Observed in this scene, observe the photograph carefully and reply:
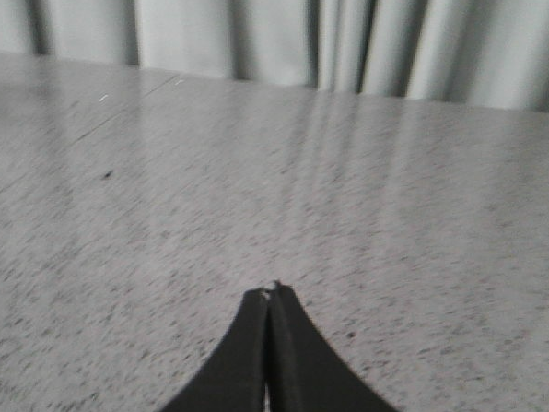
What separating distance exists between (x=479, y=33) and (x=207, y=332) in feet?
1.687

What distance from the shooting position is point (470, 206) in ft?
1.084

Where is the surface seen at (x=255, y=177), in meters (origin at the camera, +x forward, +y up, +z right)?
(0.350, 0.022, -0.015)

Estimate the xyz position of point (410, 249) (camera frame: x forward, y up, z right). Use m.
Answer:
(0.277, -0.026, 0.083)

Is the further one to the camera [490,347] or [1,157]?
[1,157]

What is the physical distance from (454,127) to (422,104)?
0.078 metres

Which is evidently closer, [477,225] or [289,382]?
[289,382]

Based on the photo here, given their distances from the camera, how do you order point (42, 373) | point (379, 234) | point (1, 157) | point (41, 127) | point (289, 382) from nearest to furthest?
1. point (289, 382)
2. point (42, 373)
3. point (379, 234)
4. point (1, 157)
5. point (41, 127)

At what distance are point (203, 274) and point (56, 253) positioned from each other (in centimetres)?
8.2

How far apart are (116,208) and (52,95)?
0.269 meters

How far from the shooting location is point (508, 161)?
41.0 centimetres

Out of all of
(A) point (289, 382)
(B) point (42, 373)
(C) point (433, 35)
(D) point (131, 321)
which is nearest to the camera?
(A) point (289, 382)

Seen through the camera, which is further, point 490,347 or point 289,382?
point 490,347

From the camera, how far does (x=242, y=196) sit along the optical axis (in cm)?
32.0

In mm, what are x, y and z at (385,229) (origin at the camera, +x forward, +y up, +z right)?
(296, -15, 73)

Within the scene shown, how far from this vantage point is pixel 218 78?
1.961 feet

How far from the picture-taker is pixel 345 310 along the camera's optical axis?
22.6 centimetres

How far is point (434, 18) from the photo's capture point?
54.8 cm

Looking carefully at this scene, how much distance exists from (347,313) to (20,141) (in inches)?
12.26

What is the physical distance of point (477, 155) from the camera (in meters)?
0.419

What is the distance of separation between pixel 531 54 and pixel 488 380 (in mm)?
495

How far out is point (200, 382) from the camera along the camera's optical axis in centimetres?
7.4

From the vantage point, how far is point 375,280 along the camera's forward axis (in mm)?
248
